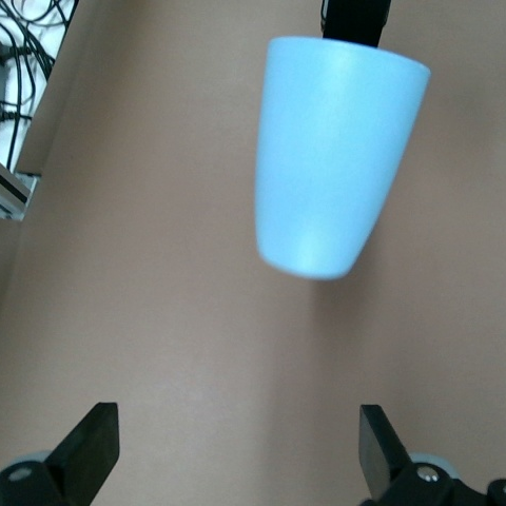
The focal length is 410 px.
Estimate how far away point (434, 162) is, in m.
0.631
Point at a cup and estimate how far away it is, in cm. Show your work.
Location: (332, 158)
Edges: (306, 276), (352, 43)
Size in pixels = sqrt((352 - 306)**2 + (276 - 43)**2) = 237 px
Physical size ~ 14.5 cm
Distance = focal length * physical size / size in pixels = 410 * 14.5 / 237 = 25.1 cm
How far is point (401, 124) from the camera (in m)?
0.247
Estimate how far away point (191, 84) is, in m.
0.658
